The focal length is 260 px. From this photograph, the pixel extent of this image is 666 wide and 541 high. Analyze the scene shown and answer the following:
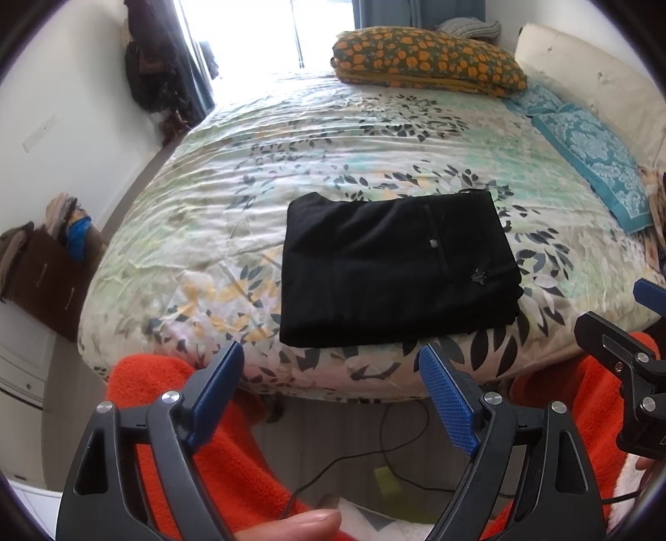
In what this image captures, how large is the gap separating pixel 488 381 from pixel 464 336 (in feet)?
0.31

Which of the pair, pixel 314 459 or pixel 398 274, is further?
pixel 314 459

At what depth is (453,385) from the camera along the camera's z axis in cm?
8.0

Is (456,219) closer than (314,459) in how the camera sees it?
Yes

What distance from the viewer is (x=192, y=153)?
0.70m

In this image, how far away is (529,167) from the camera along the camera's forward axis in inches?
19.97

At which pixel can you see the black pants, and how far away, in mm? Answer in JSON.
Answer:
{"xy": [396, 271], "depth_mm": 296}

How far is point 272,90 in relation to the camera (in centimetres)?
101.9

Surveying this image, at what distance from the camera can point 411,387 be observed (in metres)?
0.29

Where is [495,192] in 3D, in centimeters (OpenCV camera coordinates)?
(36.0, -17.8, 45.0)

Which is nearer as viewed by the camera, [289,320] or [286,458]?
[289,320]

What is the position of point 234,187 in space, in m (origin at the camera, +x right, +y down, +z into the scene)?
(-0.219, -0.204, 0.542)

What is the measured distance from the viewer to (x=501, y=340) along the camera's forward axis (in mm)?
278

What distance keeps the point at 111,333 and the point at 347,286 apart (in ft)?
1.49

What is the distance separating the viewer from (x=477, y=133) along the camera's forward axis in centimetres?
63.3

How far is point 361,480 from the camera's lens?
1.728 ft

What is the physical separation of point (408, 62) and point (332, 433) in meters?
1.38

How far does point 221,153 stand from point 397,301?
2.211ft
